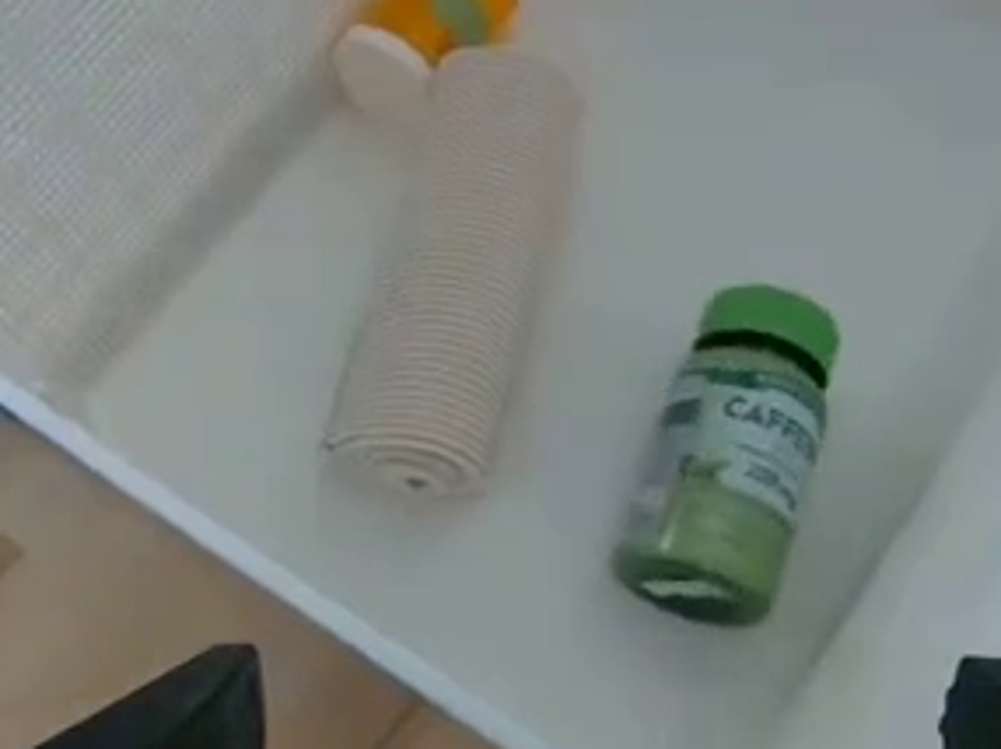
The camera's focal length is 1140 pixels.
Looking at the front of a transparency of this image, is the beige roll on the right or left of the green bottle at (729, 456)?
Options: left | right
left

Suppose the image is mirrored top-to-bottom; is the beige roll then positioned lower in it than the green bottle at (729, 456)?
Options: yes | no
yes

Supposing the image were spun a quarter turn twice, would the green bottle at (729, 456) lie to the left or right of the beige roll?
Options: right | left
left

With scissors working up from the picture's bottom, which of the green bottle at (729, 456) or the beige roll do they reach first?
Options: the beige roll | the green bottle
the green bottle

